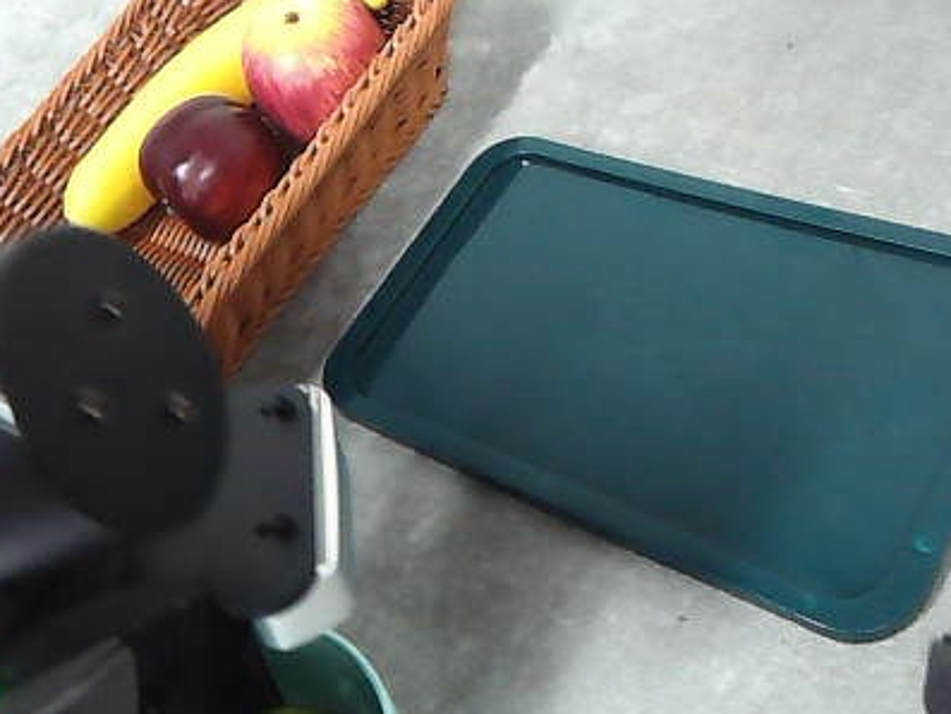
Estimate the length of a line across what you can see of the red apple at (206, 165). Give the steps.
Actual size ≈ 5.8 cm
Opposite edges: (171, 206), (254, 110)
Size in pixels = √((254 − 171)² + (206 − 110)²) = 127 px
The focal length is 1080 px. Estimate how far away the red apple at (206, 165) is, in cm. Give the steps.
Distance from the camera = focal length × actual size ÷ size in pixels = 1080 × 5.8 ÷ 127 = 49.3 cm
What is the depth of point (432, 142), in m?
0.540
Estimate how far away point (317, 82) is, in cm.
49.0
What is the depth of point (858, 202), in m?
0.439
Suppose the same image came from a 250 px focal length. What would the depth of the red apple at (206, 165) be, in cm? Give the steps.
Distance from the camera = focal length × actual size ÷ size in pixels = 250 × 5.8 ÷ 127 = 11.4 cm
